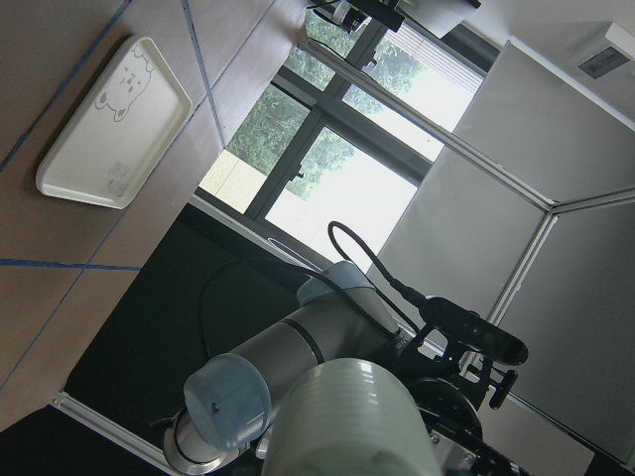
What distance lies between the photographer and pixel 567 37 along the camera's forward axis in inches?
95.83

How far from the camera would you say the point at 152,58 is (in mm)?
602

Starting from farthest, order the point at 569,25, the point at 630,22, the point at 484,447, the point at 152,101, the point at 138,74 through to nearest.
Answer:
the point at 569,25 > the point at 630,22 > the point at 152,101 > the point at 138,74 > the point at 484,447

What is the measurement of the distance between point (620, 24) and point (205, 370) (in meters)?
2.62

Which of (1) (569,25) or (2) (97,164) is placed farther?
(1) (569,25)

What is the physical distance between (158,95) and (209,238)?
140.3 cm

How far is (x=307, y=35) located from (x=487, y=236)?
172.7cm

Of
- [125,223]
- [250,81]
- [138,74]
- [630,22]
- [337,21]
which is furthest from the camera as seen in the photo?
[630,22]

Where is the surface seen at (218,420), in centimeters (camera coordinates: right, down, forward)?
(-7.3, 13.3, 33.9)

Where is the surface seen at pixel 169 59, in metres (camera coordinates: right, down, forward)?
(-0.211, -0.256, 0.654)

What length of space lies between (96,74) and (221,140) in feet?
2.31

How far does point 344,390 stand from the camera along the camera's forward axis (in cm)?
16.3

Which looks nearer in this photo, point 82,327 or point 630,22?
point 82,327

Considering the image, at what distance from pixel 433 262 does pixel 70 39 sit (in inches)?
92.26

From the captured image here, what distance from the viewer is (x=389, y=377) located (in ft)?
0.59

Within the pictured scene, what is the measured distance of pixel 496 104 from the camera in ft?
8.81

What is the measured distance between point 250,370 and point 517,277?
1.17m

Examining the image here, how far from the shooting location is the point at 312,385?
0.551 ft

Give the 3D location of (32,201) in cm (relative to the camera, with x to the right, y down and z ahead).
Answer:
(-33.6, -4.6, 54.1)

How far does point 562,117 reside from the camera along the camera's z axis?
8.868 ft

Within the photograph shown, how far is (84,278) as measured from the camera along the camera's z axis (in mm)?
867

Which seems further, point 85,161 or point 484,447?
point 85,161

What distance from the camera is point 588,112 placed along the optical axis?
271.6cm
